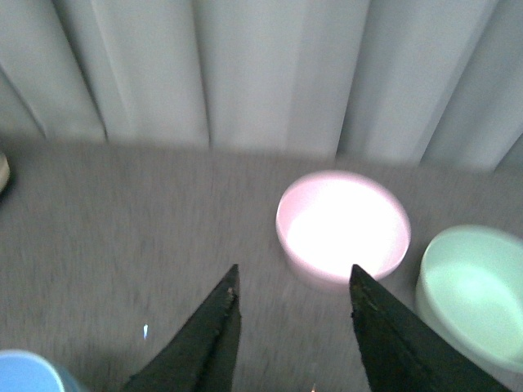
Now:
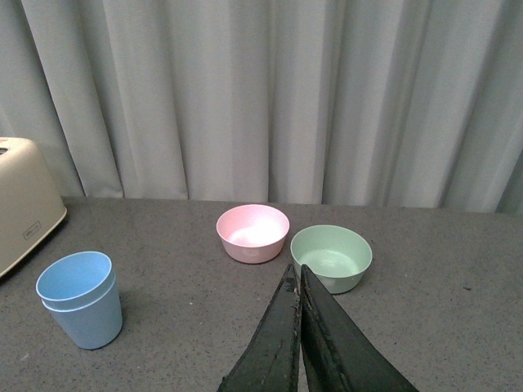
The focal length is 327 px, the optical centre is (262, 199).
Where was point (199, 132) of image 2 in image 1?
[236, 31]
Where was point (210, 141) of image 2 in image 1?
[255, 50]
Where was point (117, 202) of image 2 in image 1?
[95, 150]
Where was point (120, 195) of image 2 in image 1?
[100, 133]
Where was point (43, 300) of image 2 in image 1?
out of view
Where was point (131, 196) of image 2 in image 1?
[119, 134]
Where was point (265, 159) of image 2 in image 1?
[348, 87]
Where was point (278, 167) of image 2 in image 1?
[364, 99]
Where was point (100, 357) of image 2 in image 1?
out of view
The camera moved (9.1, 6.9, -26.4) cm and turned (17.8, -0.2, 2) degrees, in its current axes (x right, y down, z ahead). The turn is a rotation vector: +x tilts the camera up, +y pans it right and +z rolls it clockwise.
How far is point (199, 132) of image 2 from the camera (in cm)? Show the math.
Match in image 1: (236, 31)
Lens distortion: small
With the camera's turn undone = (236, 31) rotated by (-17.8, 0.2, -2) degrees = (236, 146)
Disparity in x = 236 - 199 = 37 px
Pixels from centre = 236 - 262 = -26 px
Depth = (focal length · move right - pixels from centre · move ahead) / disparity = (327 · 9.1 - (-26) · (-26.4)) / 37 = (2975.7 - 686.4) / 37 = 2289.3 / 37 = 61.9 cm
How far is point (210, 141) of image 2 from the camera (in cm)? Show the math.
Match in image 1: (255, 50)
Lens distortion: small
With the camera's turn undone = (255, 50) rotated by (-17.8, 0.2, -2) degrees = (254, 161)
Disparity in x = 254 - 210 = 44 px
Pixels from centre = 254 - 262 = -8 px
Depth = (focal length · move right - pixels from centre · move ahead) / disparity = (327 · 9.1 - (-8) · (-26.4)) / 44 = (2975.7 - 211.2) / 44 = 2764.5 / 44 = 62.8 cm
